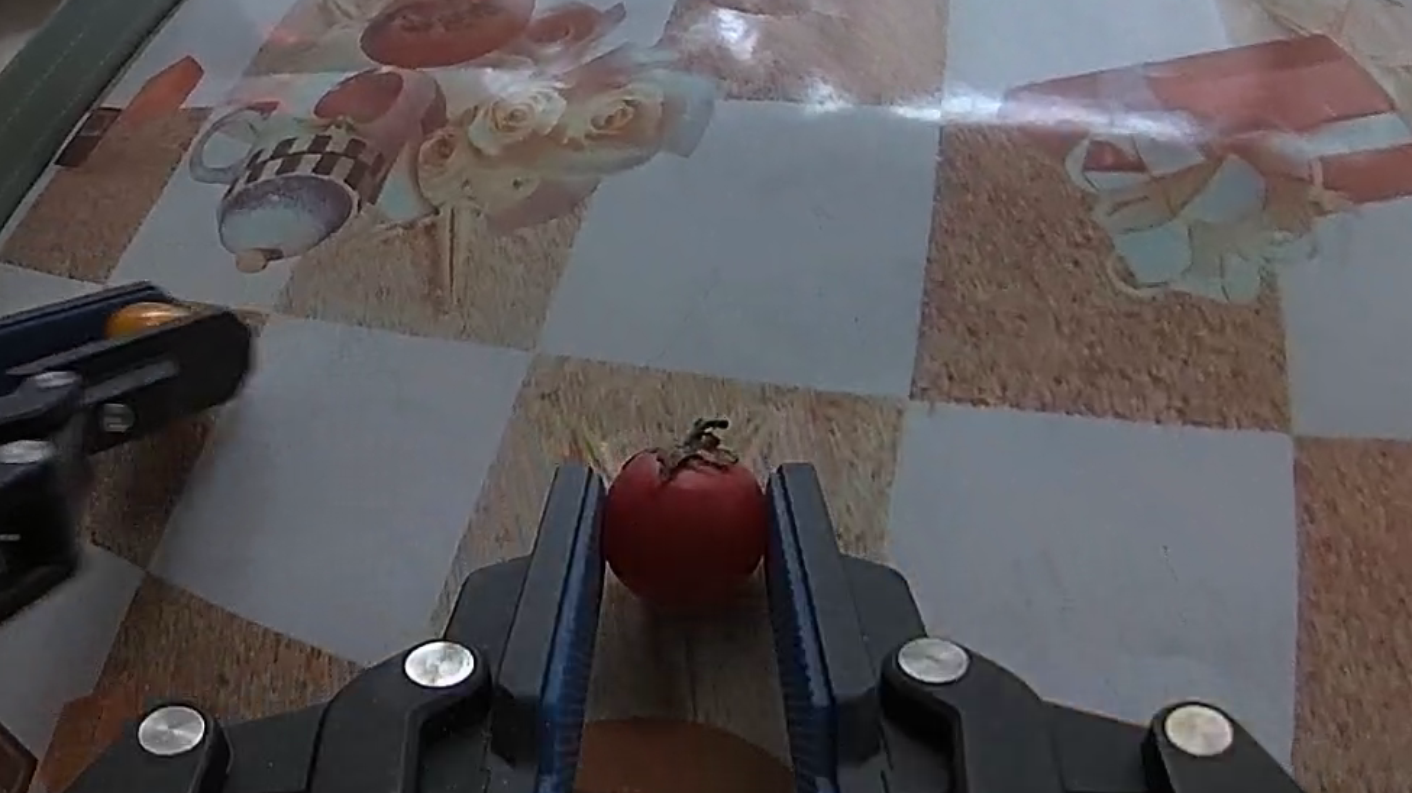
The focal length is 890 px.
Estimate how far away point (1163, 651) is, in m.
0.105
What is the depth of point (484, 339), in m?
0.164
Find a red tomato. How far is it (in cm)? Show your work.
Pixel: (681, 508)
Edges: (645, 452), (725, 601)
Size in the image = √((725 - 645)² + (601 - 452)²) = 169 px
Actual size ≈ 2.3 cm
Depth = focal length × actual size / size in the image = 890 × 2.3 / 169 = 12.1 cm
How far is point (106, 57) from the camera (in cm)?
26.1
